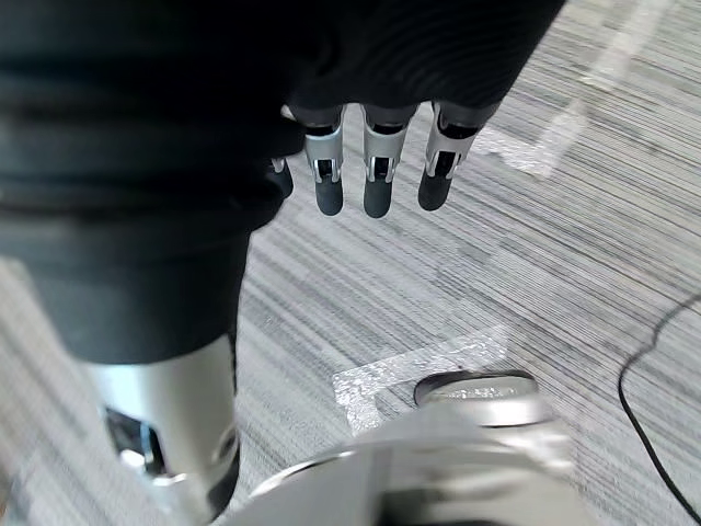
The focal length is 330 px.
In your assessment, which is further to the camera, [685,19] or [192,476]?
[685,19]

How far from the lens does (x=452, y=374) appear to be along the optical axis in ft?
1.727

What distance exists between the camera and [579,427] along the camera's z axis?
1.563 ft

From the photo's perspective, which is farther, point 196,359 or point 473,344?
point 473,344

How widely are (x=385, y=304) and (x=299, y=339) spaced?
6.45 inches

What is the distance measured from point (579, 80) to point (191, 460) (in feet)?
2.632

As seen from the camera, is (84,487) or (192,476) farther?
(84,487)

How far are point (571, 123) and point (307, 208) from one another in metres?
0.494

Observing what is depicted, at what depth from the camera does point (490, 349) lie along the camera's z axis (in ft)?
1.718

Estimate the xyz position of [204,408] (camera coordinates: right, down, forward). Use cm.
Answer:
(-2.6, 2.6, 6.4)

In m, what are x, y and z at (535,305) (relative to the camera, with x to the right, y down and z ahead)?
(0.307, 0.046, 0.525)

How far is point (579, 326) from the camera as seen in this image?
0.506m

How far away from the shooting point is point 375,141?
5.79 inches

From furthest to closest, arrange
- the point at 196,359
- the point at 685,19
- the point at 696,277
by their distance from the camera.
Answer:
1. the point at 685,19
2. the point at 696,277
3. the point at 196,359

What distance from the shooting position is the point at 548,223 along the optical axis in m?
0.547

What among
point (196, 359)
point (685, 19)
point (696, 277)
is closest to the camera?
point (196, 359)

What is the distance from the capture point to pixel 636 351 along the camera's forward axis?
0.485 metres

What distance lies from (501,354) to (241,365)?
0.441m

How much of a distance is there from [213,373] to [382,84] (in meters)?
0.067

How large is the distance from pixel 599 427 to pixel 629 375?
8.9 centimetres

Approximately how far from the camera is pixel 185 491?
0.066 metres

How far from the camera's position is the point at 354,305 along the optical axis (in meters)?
0.583

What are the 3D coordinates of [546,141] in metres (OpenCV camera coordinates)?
(0.357, -0.234, 0.577)
